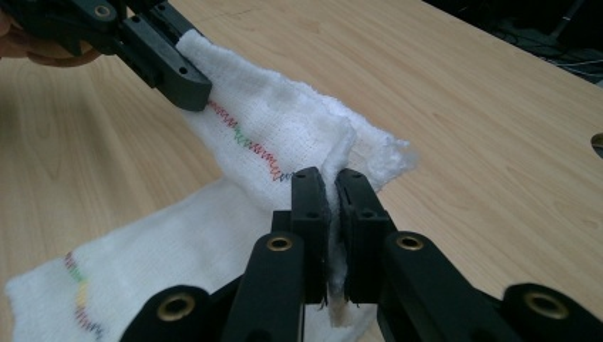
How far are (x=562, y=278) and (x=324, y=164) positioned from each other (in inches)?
7.53

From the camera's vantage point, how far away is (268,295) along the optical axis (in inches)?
2.11

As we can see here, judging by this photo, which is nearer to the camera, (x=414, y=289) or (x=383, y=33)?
(x=414, y=289)

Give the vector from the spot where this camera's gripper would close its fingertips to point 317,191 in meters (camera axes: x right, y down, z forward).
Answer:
(-0.004, -0.001, -0.027)

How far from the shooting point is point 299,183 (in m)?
0.091

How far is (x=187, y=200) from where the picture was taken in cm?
21.5

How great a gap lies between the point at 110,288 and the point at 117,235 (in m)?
0.034

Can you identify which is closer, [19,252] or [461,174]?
[19,252]

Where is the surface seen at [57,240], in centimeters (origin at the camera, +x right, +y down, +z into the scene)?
(-15.3, 4.4, 19.3)

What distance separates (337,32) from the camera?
37.2 cm

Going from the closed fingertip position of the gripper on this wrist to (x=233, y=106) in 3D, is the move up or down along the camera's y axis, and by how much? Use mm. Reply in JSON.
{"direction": "up", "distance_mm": 30}

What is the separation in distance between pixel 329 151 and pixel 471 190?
6.84 inches

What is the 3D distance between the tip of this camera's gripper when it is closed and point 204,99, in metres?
0.057

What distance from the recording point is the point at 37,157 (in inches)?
9.18

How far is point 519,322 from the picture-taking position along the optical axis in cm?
5.2

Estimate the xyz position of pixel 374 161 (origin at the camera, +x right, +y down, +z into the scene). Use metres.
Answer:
(0.025, -0.003, 0.106)

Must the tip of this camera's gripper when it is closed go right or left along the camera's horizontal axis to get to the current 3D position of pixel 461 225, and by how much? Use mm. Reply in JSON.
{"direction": "right", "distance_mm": 101}

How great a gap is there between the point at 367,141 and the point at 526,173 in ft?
0.684

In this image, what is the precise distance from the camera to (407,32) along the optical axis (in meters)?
0.379

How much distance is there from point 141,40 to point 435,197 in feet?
0.673

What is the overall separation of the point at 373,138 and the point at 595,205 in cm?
23.0

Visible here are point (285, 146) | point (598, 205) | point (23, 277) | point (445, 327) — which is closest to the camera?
point (445, 327)

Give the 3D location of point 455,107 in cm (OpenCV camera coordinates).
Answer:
(14.6, -6.0, 29.1)

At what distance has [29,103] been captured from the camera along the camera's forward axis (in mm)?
271

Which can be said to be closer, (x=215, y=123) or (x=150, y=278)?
(x=215, y=123)

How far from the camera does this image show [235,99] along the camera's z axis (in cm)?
11.3

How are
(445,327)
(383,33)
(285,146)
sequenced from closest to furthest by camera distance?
(445,327)
(285,146)
(383,33)
